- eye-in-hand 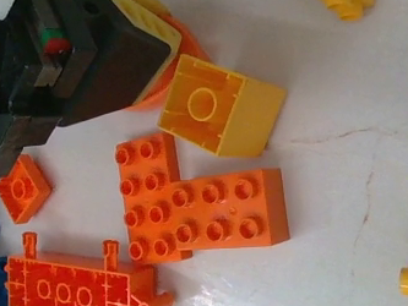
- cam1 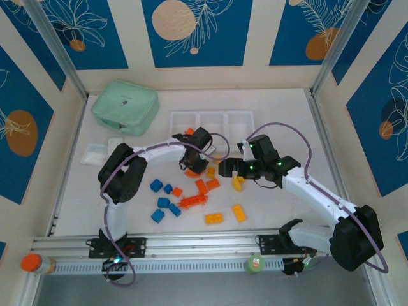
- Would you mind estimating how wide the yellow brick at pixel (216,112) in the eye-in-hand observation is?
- about 32mm
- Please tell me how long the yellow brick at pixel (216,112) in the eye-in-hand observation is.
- about 48mm
